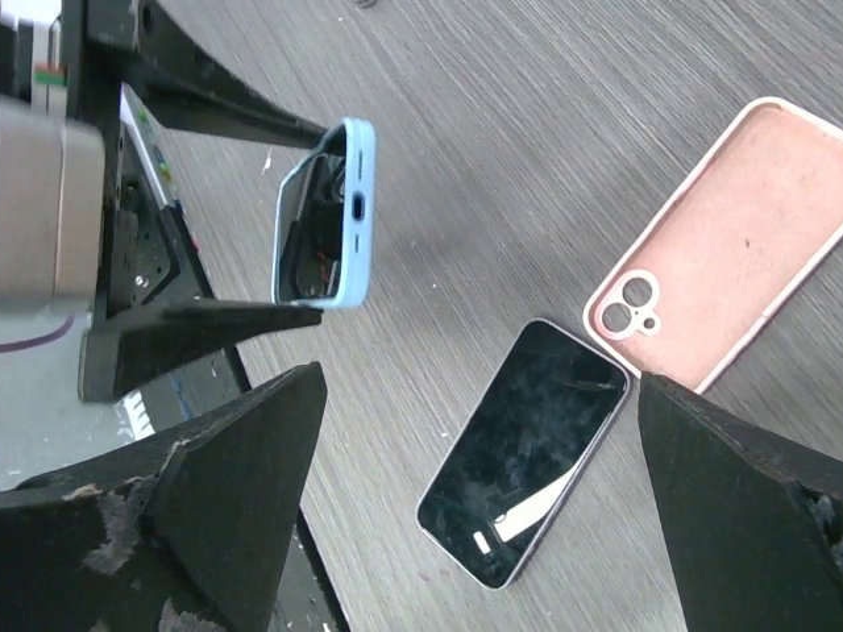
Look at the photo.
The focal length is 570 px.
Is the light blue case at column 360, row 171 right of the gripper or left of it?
left

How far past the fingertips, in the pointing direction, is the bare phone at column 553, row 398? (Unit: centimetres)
8.6

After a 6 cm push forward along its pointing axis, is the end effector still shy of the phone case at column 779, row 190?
yep

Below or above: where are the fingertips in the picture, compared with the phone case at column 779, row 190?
below

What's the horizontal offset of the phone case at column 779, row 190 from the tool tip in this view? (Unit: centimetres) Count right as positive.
14.7

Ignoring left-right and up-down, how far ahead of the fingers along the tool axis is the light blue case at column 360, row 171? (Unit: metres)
0.099

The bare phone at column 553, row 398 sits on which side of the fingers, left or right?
right

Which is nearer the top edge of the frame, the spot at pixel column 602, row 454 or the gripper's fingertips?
the gripper's fingertips

